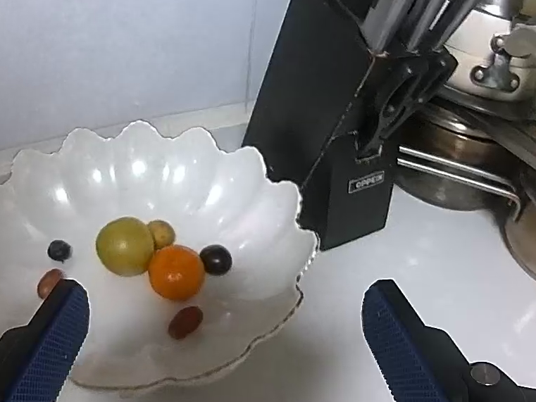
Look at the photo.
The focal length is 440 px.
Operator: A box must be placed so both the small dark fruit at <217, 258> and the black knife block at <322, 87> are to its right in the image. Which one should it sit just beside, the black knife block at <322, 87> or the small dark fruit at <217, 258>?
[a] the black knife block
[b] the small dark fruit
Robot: b
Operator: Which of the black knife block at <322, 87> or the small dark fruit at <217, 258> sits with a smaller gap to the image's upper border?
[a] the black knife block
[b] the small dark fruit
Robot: a
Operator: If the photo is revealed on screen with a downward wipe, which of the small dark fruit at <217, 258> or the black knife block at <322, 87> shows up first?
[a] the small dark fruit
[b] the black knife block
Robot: b
